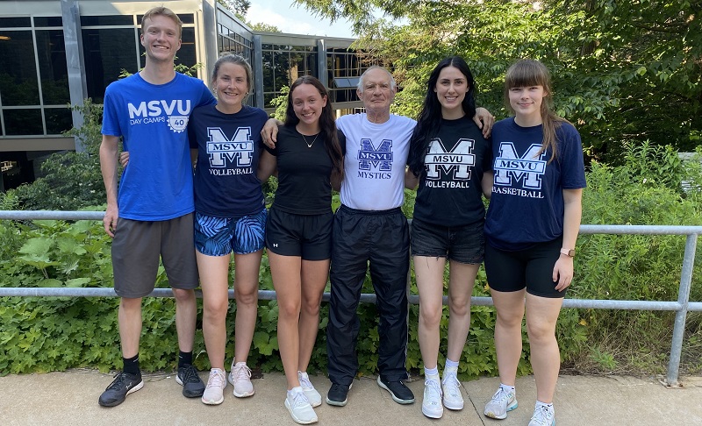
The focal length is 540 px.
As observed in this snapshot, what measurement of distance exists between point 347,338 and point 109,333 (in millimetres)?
1664

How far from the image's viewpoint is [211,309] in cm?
317

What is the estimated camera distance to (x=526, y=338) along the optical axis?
3557 millimetres

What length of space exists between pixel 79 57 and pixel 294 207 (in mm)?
17955

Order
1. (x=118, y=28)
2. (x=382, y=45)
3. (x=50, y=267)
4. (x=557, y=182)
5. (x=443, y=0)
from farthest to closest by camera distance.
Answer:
(x=382, y=45), (x=118, y=28), (x=443, y=0), (x=50, y=267), (x=557, y=182)

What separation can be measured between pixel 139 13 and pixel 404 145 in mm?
17464

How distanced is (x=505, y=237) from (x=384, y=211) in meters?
0.69

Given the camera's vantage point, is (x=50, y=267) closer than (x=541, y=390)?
No

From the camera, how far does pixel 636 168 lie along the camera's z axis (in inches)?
224

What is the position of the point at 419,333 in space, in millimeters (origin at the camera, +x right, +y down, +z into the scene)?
(407, 722, 3211)

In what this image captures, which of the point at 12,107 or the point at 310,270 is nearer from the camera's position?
the point at 310,270

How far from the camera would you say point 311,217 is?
305cm

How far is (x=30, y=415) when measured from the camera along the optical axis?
3027 millimetres

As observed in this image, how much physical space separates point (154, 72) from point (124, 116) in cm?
30

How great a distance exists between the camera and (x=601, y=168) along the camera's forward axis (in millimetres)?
5004

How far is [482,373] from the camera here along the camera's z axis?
11.6ft

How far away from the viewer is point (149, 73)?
308 centimetres

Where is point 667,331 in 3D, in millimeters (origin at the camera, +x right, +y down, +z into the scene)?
(2190, 823, 3717)

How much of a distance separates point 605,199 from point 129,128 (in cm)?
365

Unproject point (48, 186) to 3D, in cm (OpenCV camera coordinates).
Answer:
(-682, -60, 1212)

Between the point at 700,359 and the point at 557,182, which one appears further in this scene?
the point at 700,359

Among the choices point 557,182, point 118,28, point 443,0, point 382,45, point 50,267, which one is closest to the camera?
point 557,182

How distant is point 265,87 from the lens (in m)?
26.9
